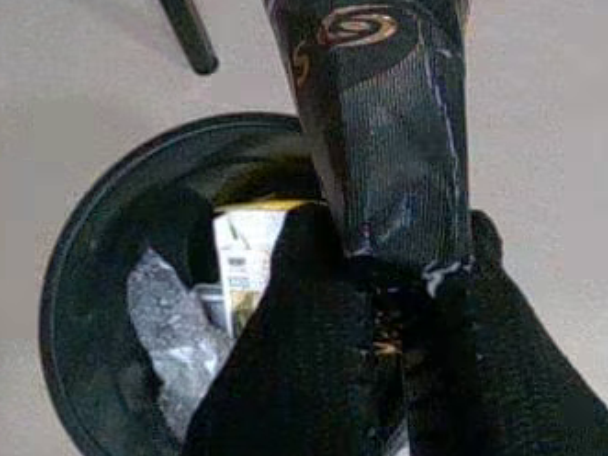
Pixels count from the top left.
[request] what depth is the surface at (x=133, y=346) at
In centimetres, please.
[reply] 58.5 cm.
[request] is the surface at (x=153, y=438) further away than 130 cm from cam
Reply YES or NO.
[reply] NO.
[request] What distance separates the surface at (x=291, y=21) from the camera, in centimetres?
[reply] 10.4 cm.
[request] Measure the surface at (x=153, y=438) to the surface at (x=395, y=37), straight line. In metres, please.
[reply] 0.487 m.
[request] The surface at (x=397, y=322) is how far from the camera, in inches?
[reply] 3.2 in.
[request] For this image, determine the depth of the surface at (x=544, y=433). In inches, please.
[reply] 2.5 in.
